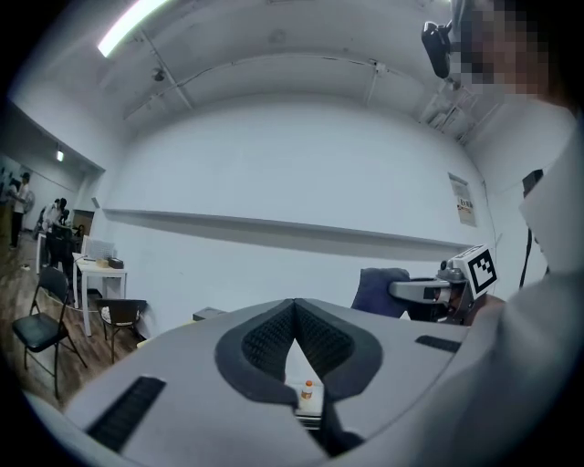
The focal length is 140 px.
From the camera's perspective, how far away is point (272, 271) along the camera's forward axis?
955 millimetres

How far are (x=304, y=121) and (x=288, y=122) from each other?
14.2 cm

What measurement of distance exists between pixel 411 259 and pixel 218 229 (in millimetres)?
1595

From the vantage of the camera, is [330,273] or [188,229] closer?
[330,273]

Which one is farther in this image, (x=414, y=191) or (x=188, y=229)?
(x=188, y=229)

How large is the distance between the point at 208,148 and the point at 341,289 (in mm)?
1649

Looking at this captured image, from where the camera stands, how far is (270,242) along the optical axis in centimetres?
99.8

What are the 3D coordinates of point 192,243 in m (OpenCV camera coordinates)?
(-0.859, 0.094, 1.026)

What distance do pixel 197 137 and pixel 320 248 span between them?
64.83 inches

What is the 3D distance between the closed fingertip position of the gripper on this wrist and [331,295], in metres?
0.913

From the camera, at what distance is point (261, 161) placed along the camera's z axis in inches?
38.18

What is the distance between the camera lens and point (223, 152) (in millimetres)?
1016

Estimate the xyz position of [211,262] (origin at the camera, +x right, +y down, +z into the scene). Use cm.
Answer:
(-65.2, 23.3, 98.9)

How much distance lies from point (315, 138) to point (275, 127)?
384 millimetres

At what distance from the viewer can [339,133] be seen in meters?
1.005

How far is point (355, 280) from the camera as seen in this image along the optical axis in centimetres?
90.5

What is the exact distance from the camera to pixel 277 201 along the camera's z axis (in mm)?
892

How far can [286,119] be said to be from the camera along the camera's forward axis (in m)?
1.066

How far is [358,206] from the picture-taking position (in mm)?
865

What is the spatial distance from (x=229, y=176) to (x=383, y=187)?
1169 mm

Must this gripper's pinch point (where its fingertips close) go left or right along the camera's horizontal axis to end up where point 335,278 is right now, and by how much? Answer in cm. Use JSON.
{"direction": "right", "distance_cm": 28.8}

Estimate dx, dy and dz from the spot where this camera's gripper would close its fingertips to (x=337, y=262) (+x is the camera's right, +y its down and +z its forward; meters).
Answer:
(0.304, 0.155, 0.831)

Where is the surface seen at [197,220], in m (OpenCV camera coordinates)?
(-0.840, -0.112, 1.065)

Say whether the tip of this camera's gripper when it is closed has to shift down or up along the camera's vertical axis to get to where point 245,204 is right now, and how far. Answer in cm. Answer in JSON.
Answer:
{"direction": "up", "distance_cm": 24.6}
